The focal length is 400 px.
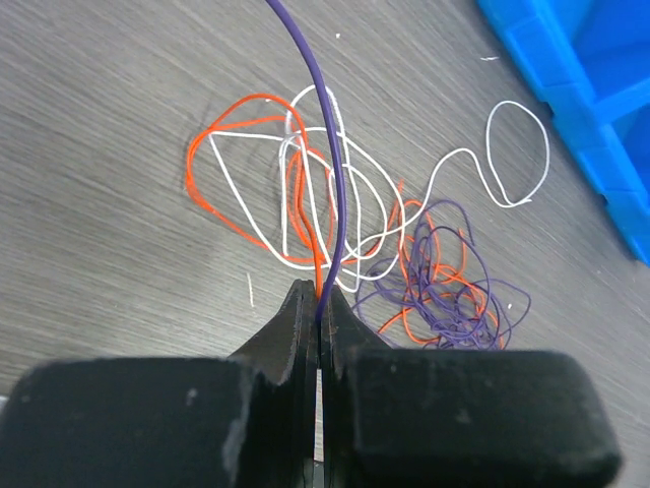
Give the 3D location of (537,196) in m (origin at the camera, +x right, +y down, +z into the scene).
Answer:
(0.219, -0.051, 0.410)

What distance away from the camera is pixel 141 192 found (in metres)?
0.228

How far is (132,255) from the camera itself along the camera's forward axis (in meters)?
0.229

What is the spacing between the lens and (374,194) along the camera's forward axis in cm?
30.8

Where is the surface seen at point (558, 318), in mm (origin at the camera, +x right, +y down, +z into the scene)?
(267, 83, 455)

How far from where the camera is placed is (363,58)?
0.951ft

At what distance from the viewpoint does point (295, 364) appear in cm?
7.4

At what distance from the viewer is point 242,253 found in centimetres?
26.1

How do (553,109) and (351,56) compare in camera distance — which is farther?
(553,109)

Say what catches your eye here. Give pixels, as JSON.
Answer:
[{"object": "purple cable", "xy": [339, 194]}]

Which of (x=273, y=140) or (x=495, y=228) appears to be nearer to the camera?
(x=273, y=140)

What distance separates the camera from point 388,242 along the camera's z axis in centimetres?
32.0

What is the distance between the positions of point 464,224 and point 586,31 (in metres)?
0.249

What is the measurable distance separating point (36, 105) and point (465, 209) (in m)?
0.319

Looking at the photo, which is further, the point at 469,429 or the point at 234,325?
the point at 234,325

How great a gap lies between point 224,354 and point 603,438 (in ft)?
0.836

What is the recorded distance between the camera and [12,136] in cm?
19.6

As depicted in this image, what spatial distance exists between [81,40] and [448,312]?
13.08 inches
